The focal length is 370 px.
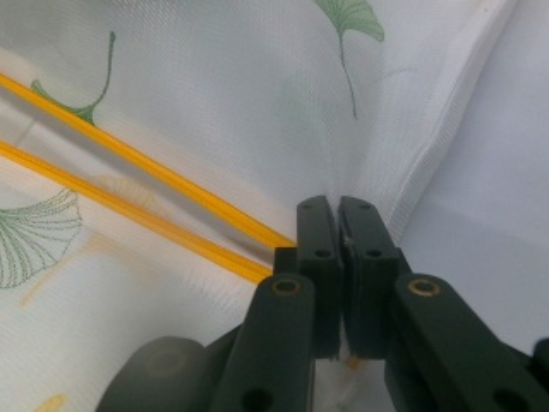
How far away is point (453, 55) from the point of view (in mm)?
143

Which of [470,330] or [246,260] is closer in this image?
[470,330]

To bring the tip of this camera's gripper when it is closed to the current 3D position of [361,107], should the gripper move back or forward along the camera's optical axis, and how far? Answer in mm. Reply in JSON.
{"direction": "forward", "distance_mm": 28}

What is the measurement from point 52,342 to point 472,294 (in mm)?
148

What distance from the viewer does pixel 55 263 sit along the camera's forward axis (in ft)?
0.465

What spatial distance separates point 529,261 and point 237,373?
117 millimetres

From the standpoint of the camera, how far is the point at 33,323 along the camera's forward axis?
14.1cm

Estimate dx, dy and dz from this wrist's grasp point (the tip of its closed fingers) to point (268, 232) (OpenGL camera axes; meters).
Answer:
(-0.019, 0.000, -0.013)

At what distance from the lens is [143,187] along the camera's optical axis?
0.148 m

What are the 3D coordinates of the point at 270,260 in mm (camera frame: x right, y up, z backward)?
(-1, -18, -122)

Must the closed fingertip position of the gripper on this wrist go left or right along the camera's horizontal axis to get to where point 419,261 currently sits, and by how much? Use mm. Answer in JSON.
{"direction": "right", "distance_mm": 34}

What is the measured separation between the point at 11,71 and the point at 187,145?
0.337 ft

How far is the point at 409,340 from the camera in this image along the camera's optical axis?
0.063m

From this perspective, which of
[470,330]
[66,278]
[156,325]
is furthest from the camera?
[66,278]

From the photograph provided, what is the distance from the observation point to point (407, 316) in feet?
0.212

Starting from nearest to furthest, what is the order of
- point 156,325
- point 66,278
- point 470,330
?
point 470,330
point 156,325
point 66,278

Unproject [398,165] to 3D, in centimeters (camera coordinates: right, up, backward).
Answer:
(4.1, 1.3, -12.0)

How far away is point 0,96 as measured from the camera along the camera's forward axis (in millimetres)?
180

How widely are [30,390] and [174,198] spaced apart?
81 mm

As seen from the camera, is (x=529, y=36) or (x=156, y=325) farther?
(x=529, y=36)

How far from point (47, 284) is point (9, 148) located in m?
0.065

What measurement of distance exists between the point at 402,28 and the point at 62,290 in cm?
17.0

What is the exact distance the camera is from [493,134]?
14.1 cm

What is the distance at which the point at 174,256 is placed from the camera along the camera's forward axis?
0.127 m

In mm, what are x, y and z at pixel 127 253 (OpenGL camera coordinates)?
(-50, -16, -131)

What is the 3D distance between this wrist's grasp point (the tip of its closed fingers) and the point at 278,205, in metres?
0.025
